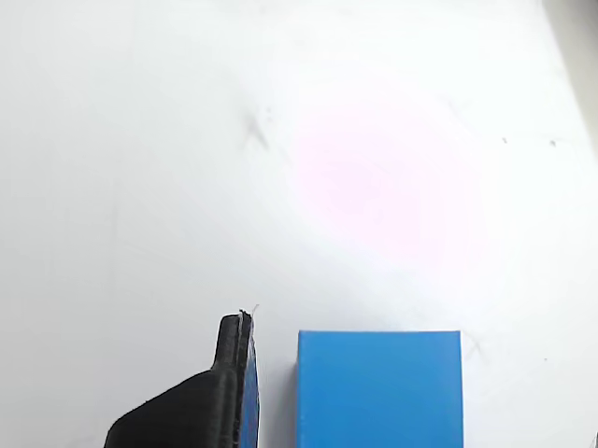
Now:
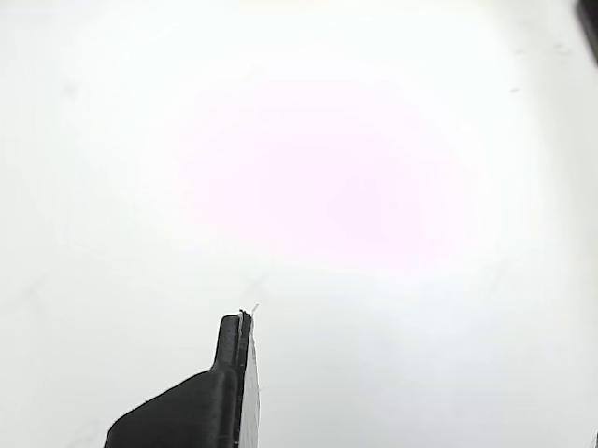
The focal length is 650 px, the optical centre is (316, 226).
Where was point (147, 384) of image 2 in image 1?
out of view
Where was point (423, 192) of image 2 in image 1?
out of view
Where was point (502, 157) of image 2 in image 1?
out of view
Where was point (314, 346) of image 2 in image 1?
out of view
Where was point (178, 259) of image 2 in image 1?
out of view
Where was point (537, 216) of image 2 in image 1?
out of view
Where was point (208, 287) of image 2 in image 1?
out of view
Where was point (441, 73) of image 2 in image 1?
out of view
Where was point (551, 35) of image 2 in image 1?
out of view
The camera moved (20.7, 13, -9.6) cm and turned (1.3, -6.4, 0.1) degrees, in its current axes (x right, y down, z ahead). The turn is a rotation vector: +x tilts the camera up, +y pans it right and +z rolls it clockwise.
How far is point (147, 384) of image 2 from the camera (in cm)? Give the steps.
Match in image 1: out of view, so can't triangulate
Depth ≈ 28.1 cm
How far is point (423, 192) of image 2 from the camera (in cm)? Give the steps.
Match in image 1: out of view, so can't triangulate
Depth ≈ 32.0 cm
